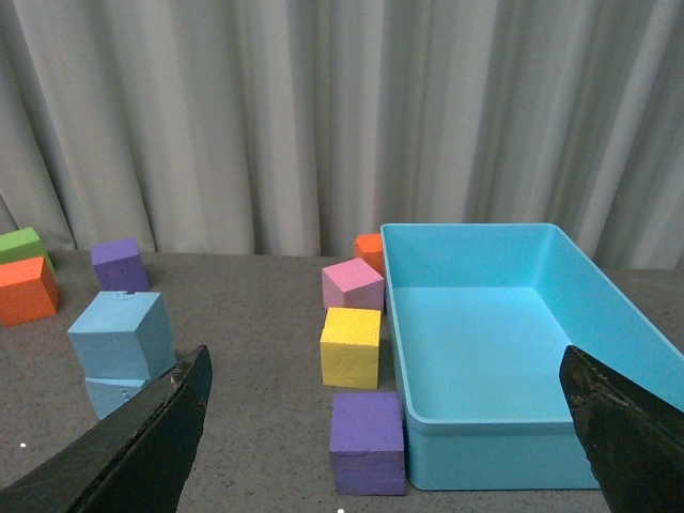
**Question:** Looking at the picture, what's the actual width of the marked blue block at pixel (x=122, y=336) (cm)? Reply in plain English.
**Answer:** 9.4 cm

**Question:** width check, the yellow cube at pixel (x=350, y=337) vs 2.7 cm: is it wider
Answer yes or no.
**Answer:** yes

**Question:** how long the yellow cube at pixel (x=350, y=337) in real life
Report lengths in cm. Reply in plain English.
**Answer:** Estimated 8.2 cm.

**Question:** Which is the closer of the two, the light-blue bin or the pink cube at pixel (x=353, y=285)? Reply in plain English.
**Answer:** Going with the pink cube.

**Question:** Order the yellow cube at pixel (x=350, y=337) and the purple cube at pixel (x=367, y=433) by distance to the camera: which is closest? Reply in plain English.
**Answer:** The purple cube is in front.

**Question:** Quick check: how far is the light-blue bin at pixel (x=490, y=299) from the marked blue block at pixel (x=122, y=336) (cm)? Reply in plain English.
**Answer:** Somewhere around 46.3 cm.

